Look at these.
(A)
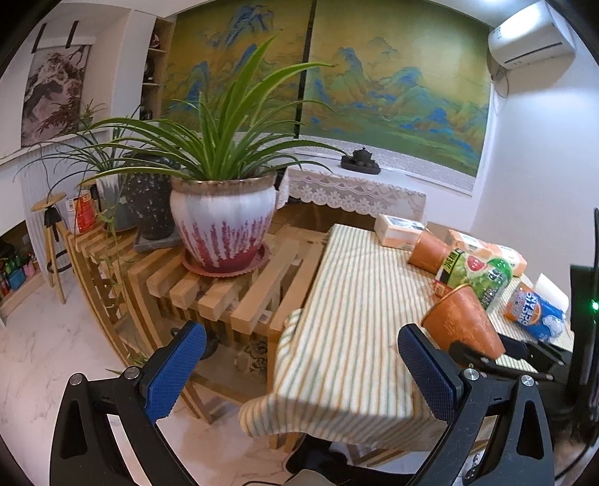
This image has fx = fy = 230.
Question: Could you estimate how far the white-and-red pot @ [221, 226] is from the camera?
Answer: ~27.7 cm.

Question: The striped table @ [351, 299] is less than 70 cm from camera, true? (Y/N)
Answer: Y.

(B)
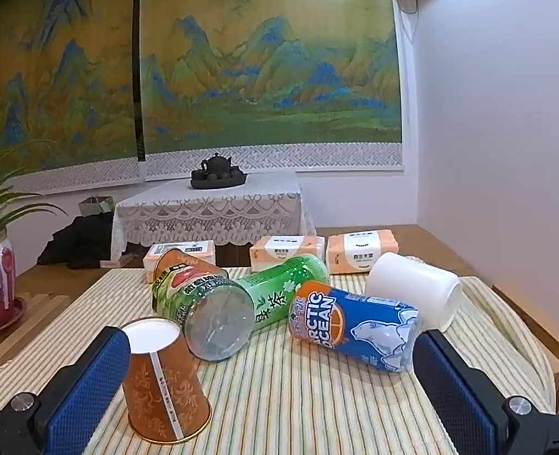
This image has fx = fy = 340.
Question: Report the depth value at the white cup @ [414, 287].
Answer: ~33.1 cm.

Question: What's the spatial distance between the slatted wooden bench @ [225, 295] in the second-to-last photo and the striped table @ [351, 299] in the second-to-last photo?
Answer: ~17.1 cm.

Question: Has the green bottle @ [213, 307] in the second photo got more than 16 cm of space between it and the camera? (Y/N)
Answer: Y.

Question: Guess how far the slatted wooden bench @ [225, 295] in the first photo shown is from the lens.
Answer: ~31.0 cm.

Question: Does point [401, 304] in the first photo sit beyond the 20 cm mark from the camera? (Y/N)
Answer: Y.

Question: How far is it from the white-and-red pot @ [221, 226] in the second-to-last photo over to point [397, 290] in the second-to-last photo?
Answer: ~26.1 cm.

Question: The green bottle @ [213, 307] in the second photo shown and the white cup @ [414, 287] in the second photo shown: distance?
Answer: ~20.4 cm.

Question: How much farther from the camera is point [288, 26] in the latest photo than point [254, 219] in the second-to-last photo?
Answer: 132.5 cm.

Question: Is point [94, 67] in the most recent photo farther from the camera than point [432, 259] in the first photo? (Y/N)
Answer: Y.

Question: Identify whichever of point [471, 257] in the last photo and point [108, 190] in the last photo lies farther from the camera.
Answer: Point [108, 190] in the last photo.

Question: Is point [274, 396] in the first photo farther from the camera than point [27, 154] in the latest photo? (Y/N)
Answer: N.

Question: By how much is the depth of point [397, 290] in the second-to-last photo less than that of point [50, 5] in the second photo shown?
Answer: 118.8 cm.

